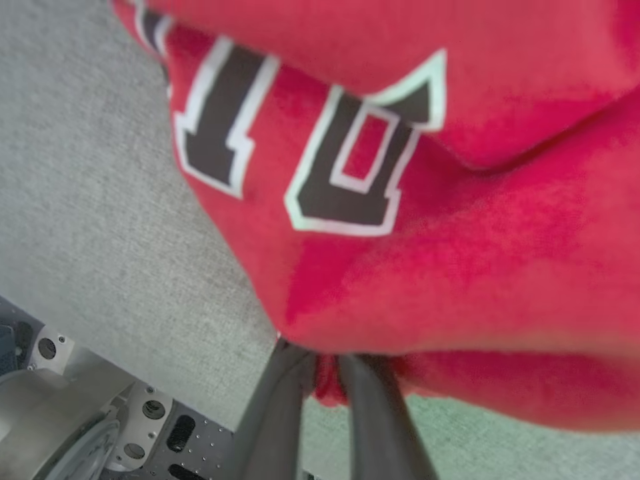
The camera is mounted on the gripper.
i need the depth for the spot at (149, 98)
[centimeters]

11 centimeters

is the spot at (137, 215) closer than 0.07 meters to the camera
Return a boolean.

False

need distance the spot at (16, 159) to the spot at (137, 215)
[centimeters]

5 centimeters

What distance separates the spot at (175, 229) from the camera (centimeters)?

12 centimeters

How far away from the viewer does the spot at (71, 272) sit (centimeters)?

13 centimeters

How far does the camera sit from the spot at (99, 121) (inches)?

4 inches

